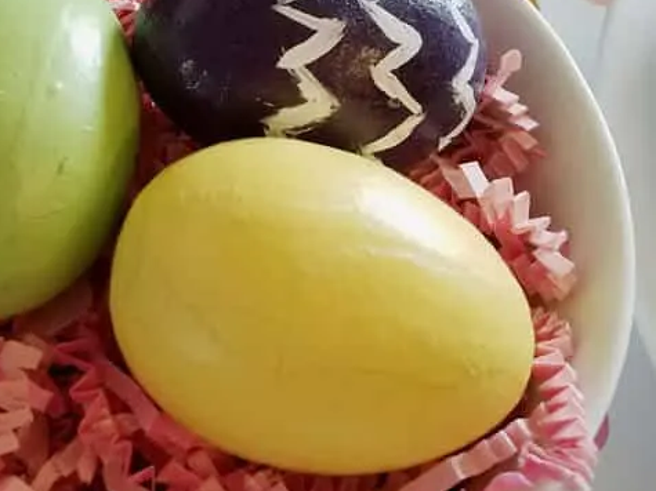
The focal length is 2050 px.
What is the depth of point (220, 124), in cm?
31.3
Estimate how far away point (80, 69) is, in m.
0.305
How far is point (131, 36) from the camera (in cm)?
32.5
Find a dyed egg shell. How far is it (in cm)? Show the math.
Position in the image: (315, 309)
Opposite edges: (119, 243), (528, 379)
Size in pixels = √((528 - 119)² + (379 - 243)²) = 431 px
Physical size ≈ 6.0 cm
Distance from the camera = focal length · physical size / size in pixels = 2050 · 6.0 / 431 = 28.5 cm
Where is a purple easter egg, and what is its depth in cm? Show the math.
Position in the image: (312, 42)
Opposite edges: (136, 24), (484, 59)
Size in pixels = √((484 - 136)² + (59 - 24)²) = 350 px
Physical size ≈ 5.3 cm
Distance from the camera = focal length · physical size / size in pixels = 2050 · 5.3 / 350 = 31.0 cm
